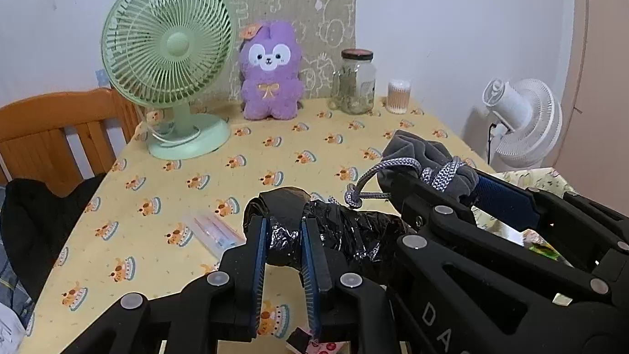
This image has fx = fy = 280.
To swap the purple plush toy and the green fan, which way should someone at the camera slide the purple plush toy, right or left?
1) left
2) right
1) left
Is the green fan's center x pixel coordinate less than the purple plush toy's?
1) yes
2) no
1) yes
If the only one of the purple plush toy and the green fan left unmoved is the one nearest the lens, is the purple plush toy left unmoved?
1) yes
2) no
2) no
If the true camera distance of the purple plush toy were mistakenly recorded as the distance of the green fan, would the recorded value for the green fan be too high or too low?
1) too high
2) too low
1) too high
